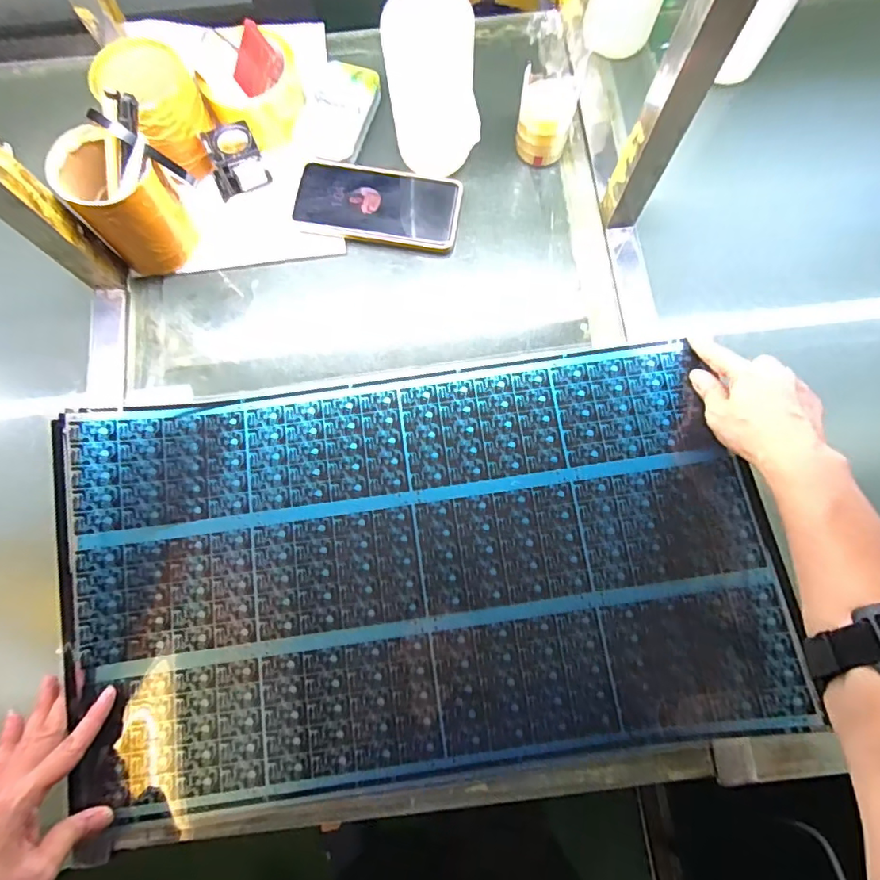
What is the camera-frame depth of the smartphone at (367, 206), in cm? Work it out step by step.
Edge pixels: (296, 194), (458, 218)
True size parallel to the image plane ≈ 16.3 cm
Size in the image = √((458 − 296)² + (218 − 194)²) = 164 px
Focal length ≈ 510 px
Distance = focal length × true size ÷ size in the image = 510 × 16.3 ÷ 164 = 50.7 cm
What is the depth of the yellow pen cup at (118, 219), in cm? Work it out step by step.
Edge pixels: (63, 134), (191, 257)
True size parallel to the image plane ≈ 16.0 cm
Size in the image = √((191 − 63)² + (257 − 134)²) = 178 px
Distance = focal length × true size ÷ size in the image = 510 × 16.0 ÷ 178 = 45.8 cm
